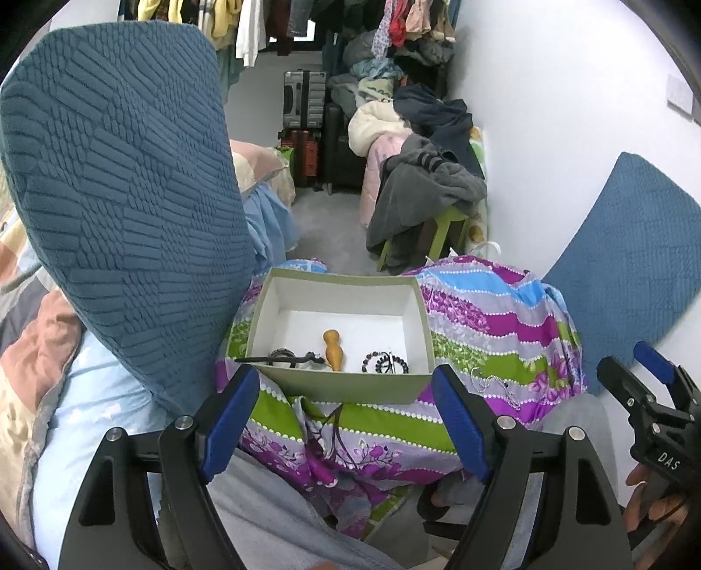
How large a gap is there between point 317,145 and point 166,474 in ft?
5.97

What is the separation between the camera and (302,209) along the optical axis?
1596 millimetres

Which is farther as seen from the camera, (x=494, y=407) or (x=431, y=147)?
(x=431, y=147)

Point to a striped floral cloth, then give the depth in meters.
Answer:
[482, 325], 0.523 meters

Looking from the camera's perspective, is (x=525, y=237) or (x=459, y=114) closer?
(x=525, y=237)

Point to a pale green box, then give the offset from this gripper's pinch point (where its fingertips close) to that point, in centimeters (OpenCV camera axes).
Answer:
[340,388], offset (-0.6, 9.1, 21.6)

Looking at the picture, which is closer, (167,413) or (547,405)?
(167,413)

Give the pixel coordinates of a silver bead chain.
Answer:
[506,390]

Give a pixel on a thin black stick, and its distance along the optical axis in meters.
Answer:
[281, 360], 0.421 meters

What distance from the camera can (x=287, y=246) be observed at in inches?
32.21

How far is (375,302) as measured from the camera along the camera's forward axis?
477 mm

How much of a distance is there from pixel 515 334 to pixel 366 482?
0.44 metres

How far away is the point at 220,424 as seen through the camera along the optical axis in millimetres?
73

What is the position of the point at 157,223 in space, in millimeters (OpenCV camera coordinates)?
(-201, -76, 233)

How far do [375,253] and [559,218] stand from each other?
839mm

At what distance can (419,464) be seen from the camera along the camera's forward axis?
0.35 m

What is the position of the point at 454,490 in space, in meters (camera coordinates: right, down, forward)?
(0.269, 0.481, 0.492)

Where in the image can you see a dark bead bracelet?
[384, 364]

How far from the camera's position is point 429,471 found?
365mm

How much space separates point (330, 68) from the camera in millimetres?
1455

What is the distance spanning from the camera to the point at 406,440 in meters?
0.35

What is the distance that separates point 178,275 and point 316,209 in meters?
1.43
